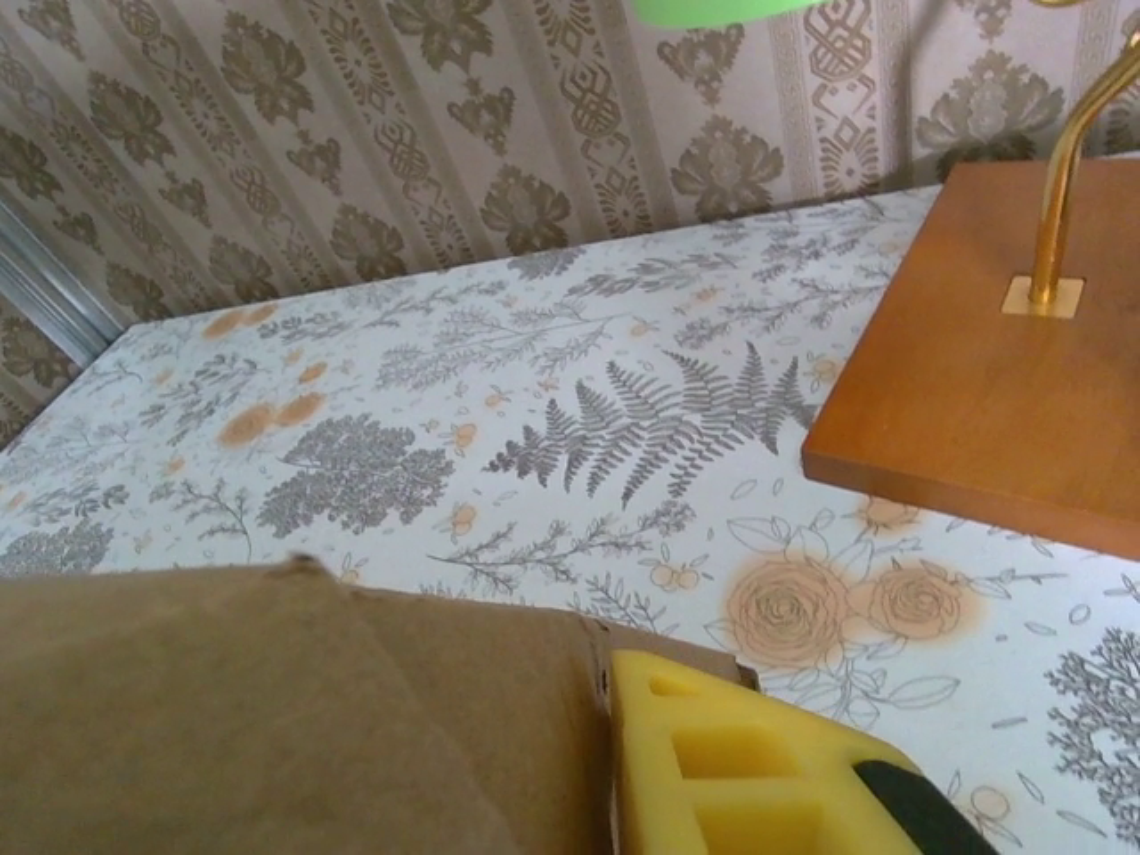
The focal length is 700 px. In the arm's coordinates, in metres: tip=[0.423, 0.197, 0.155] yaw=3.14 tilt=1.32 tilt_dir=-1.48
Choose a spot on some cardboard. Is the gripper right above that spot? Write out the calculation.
Cardboard: at (246, 711)
Where the gripper would land: below the image
Gap right in the image ≈ -0.003 m
Gap up in the image ≈ -0.027 m (as if seen from straight overhead; perspective puts the point's pixel above the landing spot)
Image right, in the arm's axes = (cos(yaw), sin(yaw)) = (cos(3.14), sin(3.14)) = (-1.000, 0.002)
Image up, in the arm's axes = (-sin(yaw), cos(yaw)) = (-0.002, -1.000)
Move = gap right * image right + gap up * image up = -0.003 * (-1.000, 0.002) + (-0.027) * (-0.002, -1.000) = (0.003, 0.027) m
New position = tip + move = (0.423, 0.197) + (0.003, 0.027) = (0.426, 0.224) m
Distance to move = sqrt(0.003^2 + 0.027^2) = 0.027 m
Lined up (within 0.02 m)? 0.027 >= 0.02, so no
